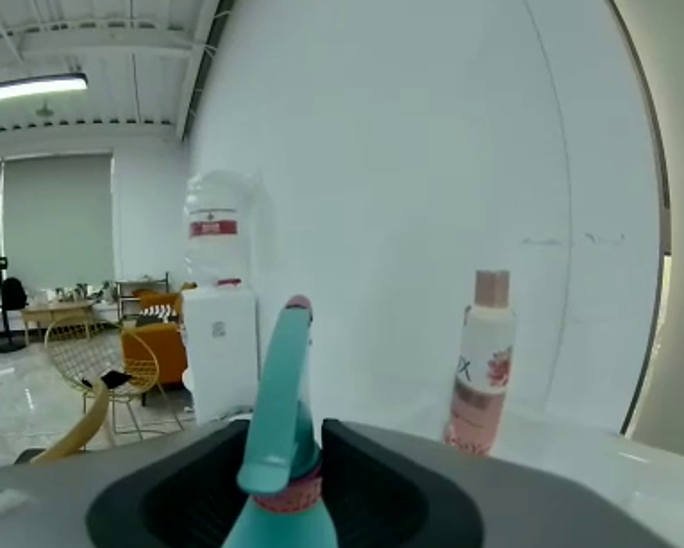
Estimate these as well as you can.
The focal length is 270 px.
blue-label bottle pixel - Not in this picture
the pink-capped bottle range from camera - 230 mm
